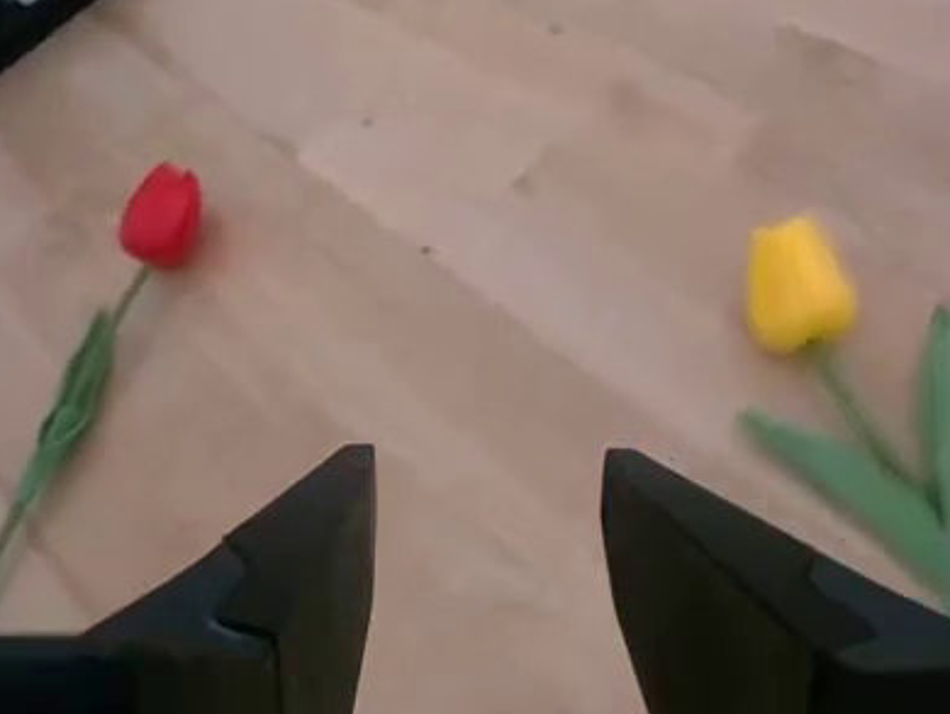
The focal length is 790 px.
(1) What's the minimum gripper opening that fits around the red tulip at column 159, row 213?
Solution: 1.3 inches.
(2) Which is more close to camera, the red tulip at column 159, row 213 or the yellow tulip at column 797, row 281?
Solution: The yellow tulip.
